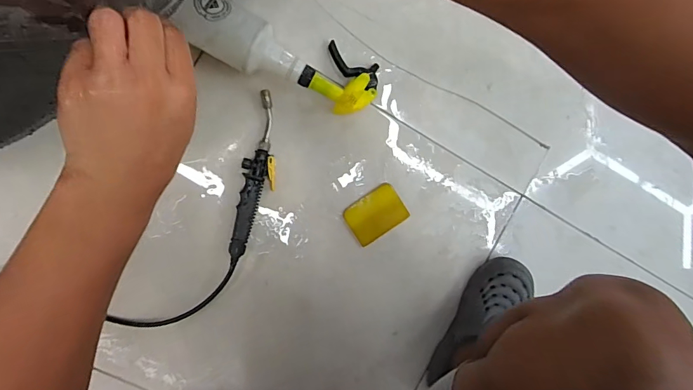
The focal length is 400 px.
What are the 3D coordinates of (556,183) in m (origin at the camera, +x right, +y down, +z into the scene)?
(0.370, -0.020, 0.710)

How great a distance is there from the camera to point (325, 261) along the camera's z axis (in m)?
0.684

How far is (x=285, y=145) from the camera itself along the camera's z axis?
0.663 metres

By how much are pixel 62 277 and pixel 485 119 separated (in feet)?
2.092

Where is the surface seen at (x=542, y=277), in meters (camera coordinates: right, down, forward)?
(0.351, 0.147, 0.720)

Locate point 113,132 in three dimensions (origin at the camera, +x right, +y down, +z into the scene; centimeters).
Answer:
(-14.3, -3.8, 24.8)

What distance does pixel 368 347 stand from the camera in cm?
70.0

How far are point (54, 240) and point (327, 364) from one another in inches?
22.08

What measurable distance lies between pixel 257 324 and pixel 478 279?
0.382m

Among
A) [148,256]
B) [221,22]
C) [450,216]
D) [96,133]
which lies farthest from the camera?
[450,216]

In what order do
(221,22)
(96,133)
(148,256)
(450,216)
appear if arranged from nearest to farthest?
(96,133), (221,22), (148,256), (450,216)

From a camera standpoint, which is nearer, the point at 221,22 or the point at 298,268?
the point at 221,22

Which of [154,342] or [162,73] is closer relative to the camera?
[162,73]

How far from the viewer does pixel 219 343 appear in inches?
27.06

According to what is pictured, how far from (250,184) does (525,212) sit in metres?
0.482

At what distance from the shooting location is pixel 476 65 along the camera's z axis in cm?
68.2

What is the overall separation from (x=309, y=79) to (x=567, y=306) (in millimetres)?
453

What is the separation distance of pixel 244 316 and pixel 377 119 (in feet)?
1.321

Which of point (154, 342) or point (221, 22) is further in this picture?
point (154, 342)

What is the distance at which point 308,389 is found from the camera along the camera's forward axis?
0.718 m

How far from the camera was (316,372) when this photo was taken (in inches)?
28.14

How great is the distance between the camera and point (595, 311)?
0.326 meters

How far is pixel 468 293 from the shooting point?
67.9 centimetres
